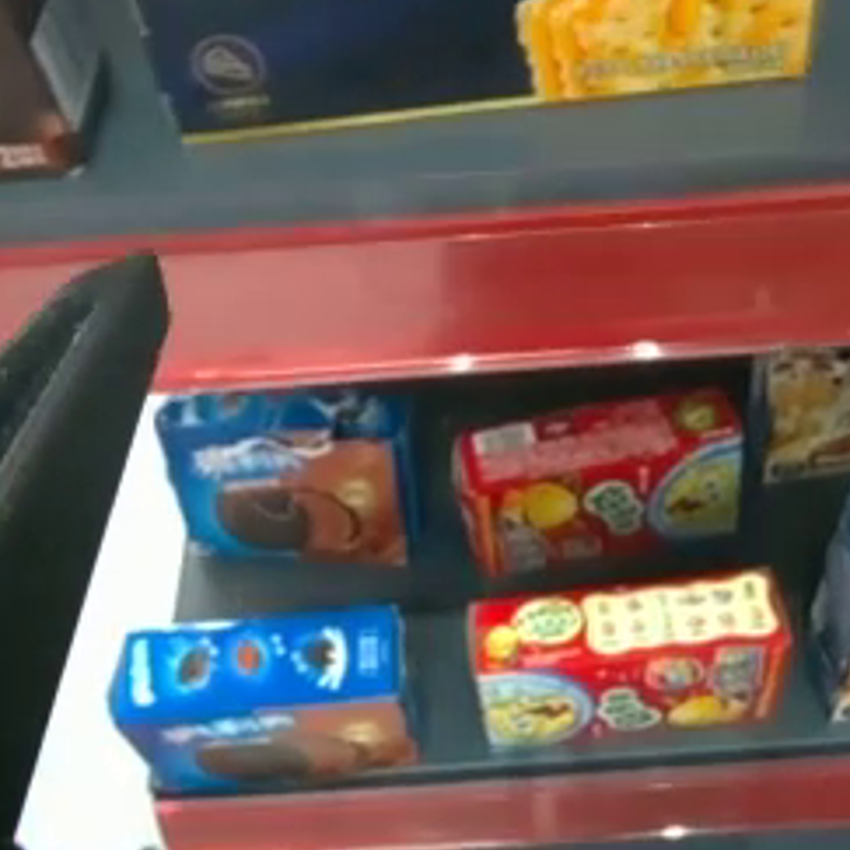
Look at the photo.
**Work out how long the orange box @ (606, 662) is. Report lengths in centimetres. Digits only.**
14.0

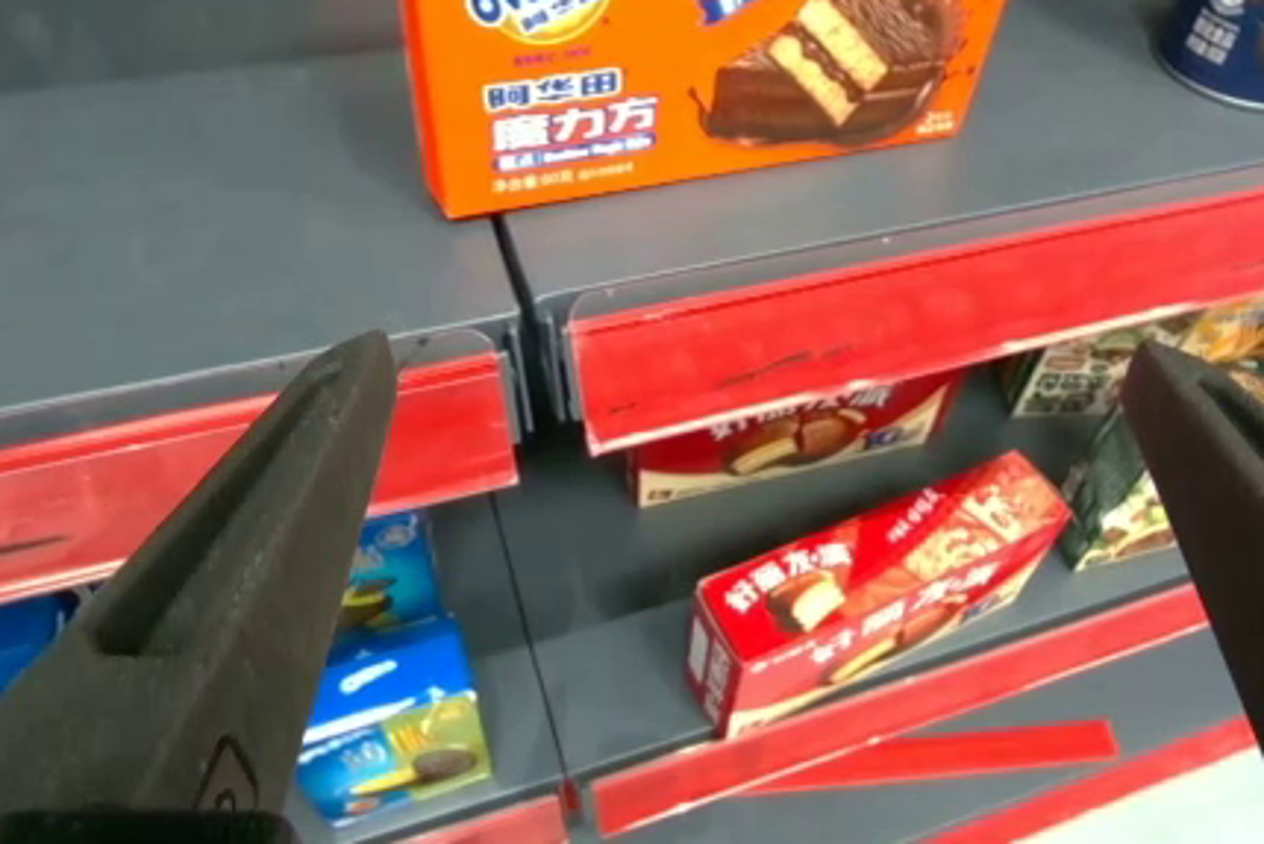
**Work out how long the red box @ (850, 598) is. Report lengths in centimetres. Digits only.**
24.5

